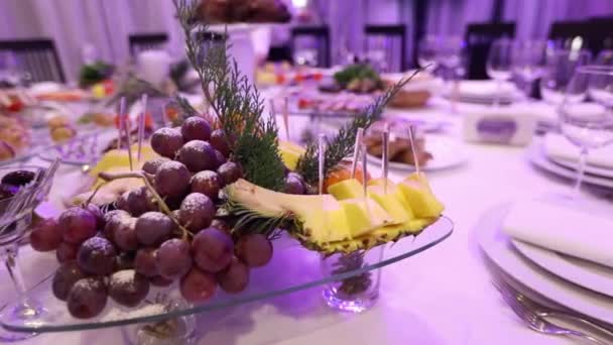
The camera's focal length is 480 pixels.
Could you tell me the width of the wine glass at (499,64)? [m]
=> 0.072
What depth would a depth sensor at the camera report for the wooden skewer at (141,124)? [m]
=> 0.682
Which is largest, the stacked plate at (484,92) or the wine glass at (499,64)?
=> stacked plate
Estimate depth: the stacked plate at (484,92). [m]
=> 1.506
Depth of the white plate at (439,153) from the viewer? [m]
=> 1.043
